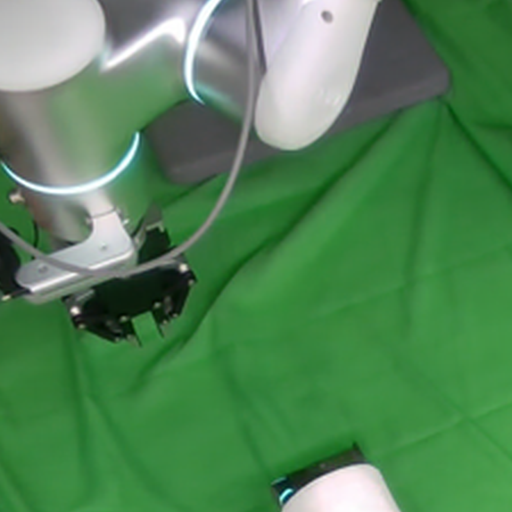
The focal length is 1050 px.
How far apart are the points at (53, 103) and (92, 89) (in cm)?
2.6
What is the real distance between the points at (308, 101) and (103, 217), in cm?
19.2
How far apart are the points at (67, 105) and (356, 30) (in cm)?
19.4
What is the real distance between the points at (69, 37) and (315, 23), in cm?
15.3
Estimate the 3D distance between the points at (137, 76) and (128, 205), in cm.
12.7
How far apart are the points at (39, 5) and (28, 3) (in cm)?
0.6
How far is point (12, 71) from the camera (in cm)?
62.6
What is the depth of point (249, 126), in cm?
72.0
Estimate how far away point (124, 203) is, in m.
0.784
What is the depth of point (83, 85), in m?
0.660
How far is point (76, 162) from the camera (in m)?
0.715
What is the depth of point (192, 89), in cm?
72.7
